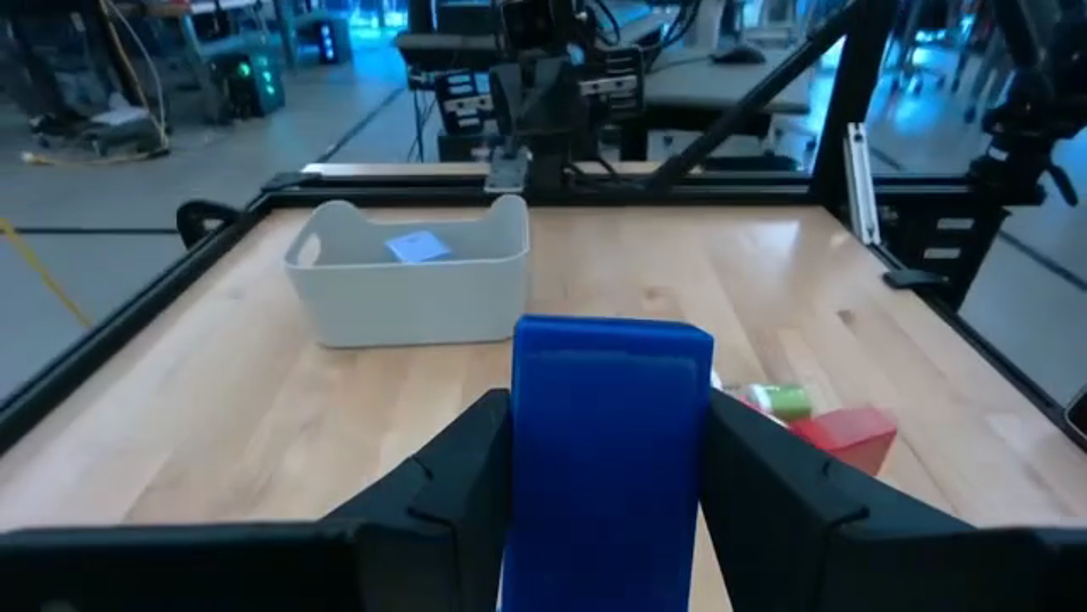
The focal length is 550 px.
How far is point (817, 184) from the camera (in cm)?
69.9
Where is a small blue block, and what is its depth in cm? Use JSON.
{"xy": [416, 247], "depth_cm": 49.8}
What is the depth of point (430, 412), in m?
0.404
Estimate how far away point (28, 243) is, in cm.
250.1
